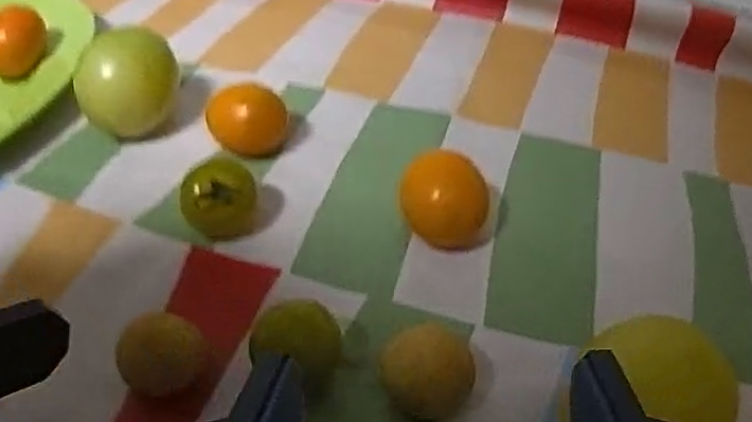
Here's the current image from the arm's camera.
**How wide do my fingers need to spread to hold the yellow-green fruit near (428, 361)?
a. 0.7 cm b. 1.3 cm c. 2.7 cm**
c. 2.7 cm

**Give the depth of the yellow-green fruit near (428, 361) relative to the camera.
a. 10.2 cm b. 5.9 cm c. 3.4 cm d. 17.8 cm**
d. 17.8 cm

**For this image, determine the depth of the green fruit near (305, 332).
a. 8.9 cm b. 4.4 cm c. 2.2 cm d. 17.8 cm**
d. 17.8 cm

